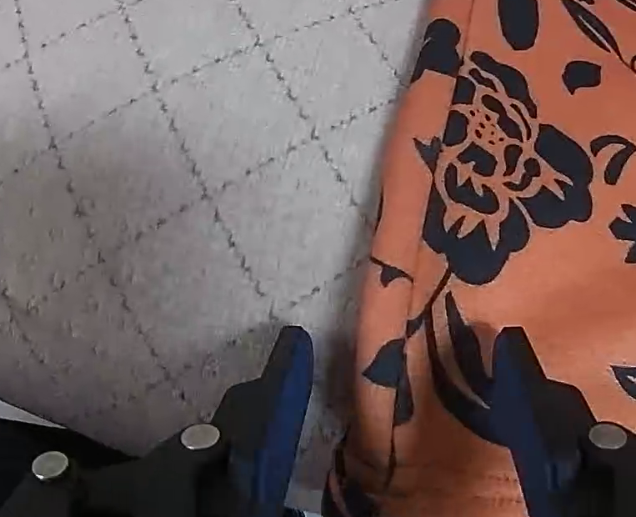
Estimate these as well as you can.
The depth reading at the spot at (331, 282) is 5.7 inches.
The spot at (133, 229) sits 5.6 inches from the camera.
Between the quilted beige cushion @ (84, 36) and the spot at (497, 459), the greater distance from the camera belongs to the quilted beige cushion @ (84, 36).
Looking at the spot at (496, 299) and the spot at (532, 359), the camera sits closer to the spot at (532, 359).
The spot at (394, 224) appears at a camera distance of 5.5 inches.
